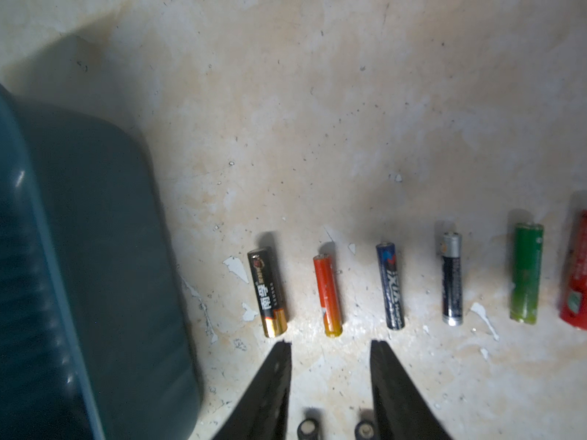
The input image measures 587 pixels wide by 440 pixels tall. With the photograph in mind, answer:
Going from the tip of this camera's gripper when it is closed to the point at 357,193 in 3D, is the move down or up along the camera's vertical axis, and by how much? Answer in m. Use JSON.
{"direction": "up", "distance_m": 0.063}

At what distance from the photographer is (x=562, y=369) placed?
107 mm

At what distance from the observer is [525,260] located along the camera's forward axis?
10.1 centimetres

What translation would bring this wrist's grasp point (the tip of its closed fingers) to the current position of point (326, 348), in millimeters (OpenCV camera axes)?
(6, 23, 56)

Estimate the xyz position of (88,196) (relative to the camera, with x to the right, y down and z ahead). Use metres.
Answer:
(-0.102, -0.011, 0.135)

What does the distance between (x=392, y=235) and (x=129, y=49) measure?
0.204 meters

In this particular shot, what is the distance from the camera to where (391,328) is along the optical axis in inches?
4.96

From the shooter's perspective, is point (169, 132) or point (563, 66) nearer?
point (563, 66)

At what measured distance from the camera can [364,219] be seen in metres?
0.133

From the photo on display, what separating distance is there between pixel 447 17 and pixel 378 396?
15.4cm

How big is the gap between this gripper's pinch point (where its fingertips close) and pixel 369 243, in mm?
61

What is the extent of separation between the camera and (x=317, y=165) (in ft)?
0.456

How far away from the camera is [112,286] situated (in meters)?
0.138

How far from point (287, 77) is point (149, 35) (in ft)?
0.332

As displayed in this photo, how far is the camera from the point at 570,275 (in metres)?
0.098

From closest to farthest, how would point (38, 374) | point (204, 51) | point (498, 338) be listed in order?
point (498, 338) → point (204, 51) → point (38, 374)

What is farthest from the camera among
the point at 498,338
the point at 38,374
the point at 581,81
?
the point at 38,374

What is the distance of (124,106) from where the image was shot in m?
0.184

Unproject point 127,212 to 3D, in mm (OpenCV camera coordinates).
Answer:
(-96, -4, 155)

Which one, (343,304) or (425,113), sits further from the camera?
(343,304)

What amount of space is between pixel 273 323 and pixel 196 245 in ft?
0.241

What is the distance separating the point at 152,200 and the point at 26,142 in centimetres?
6.5

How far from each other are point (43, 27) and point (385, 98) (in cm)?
25.6

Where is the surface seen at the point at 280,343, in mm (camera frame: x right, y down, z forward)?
(-4, 42, 91)

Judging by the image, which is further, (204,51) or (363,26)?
(204,51)

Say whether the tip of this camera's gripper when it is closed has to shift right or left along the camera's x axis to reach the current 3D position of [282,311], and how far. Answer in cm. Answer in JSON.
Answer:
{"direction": "left", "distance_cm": 2.1}

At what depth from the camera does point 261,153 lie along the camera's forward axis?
0.494 feet
